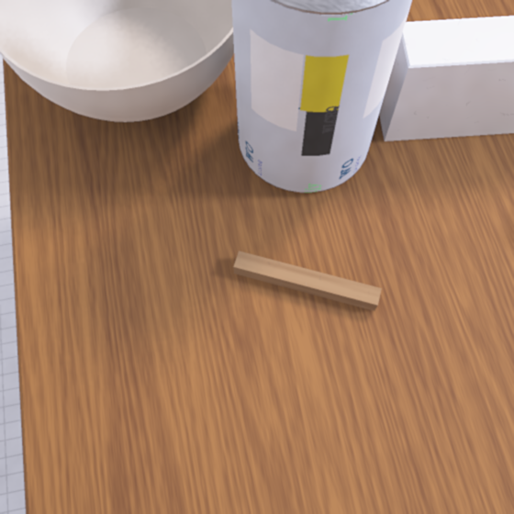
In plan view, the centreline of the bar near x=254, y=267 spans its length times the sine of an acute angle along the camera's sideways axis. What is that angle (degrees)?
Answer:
74
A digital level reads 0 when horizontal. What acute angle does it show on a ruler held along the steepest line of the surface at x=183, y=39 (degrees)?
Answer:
0
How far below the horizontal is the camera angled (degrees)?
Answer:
66
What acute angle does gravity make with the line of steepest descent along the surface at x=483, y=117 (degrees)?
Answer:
0
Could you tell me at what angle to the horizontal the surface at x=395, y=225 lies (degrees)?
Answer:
0
